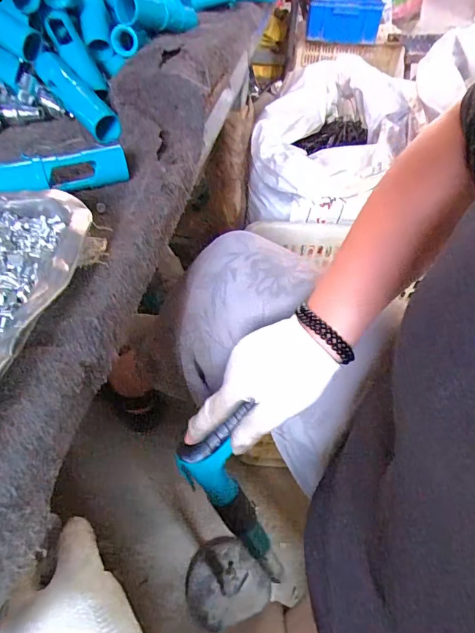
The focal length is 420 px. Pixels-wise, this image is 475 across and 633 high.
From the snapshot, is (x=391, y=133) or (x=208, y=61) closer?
(x=208, y=61)

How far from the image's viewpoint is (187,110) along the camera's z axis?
412mm

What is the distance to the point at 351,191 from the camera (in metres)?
0.796

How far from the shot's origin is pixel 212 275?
1.562 ft

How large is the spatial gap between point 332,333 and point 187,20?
0.447 metres

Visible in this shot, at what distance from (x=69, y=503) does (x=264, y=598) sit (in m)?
0.358

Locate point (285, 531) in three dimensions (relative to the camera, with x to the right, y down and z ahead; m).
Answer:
(0.081, 0.365, 0.705)

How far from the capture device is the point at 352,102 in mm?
1048

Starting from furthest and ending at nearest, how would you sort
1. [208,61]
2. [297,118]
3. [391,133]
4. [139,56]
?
[297,118] > [391,133] > [208,61] > [139,56]

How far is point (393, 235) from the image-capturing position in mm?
344

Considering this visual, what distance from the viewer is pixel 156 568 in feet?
2.181

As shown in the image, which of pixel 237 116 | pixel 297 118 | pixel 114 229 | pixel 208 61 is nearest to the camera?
pixel 114 229

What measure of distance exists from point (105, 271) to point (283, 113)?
79.7 cm

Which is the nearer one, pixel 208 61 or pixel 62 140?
pixel 62 140

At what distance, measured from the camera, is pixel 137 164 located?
35.8cm

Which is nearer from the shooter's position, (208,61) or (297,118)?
(208,61)

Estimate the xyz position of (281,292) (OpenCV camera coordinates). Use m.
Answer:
(0.047, -0.026, 0.440)

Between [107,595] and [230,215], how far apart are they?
2.511 feet

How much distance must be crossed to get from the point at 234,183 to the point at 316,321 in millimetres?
541

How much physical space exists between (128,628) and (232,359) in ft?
0.657

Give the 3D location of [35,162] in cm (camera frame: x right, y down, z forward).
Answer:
(-15.6, -11.9, 32.2)

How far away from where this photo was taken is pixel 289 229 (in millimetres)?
764

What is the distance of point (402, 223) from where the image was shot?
0.344 m
